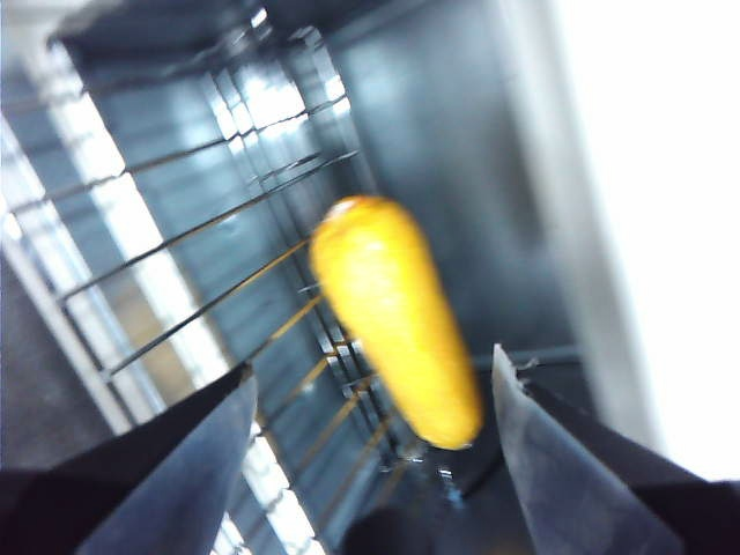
| depth to the corn seen at (392, 318) (centimeters) | 21.5 |
| point (286, 179) observed depth (centimeters) | 28.8 |
| point (235, 174) distance from lens (centimeters) | 26.8 |
| the corn seen at (392, 318) to point (197, 88) straight line (centimeters) | 14.7 |
| point (197, 88) camera distance (centimeters) | 25.2 |
| estimated depth of point (504, 177) (centimeters) | 29.1 |
